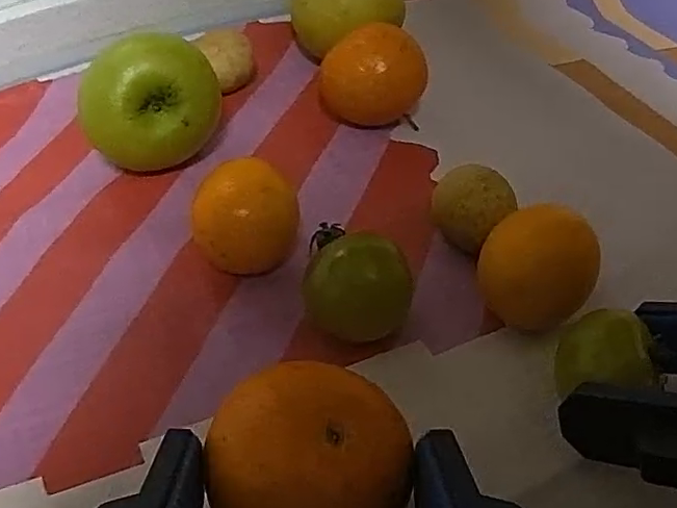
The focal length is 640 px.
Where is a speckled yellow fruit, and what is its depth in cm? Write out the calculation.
Pixel: (474, 207)
Opposite edges: (441, 235), (498, 171)
Apparent span = sqrt((498 - 441)**2 + (235 - 171)**2) = 86 px
Real span ~ 2.6 cm
Depth = focal length * real span / apparent span = 640 * 2.6 / 86 = 19.3 cm
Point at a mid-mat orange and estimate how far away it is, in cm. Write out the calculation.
Pixel: (245, 214)
Opposite edges: (244, 157), (244, 276)
Apparent span = 276 - 157 = 119 px
Real span ~ 3.3 cm
Depth = focal length * real span / apparent span = 640 * 3.3 / 119 = 17.7 cm
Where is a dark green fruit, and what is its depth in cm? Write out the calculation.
Pixel: (358, 285)
Opposite edges: (343, 342), (370, 232)
Apparent span = sqrt((370 - 343)**2 + (342 - 232)**2) = 113 px
Real span ~ 2.9 cm
Depth = focal length * real span / apparent span = 640 * 2.9 / 113 = 16.4 cm
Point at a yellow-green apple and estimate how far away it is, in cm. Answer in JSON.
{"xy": [347, 4], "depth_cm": 24.4}
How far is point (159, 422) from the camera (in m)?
0.152
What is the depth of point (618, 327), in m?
0.135
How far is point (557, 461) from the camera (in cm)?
14.3
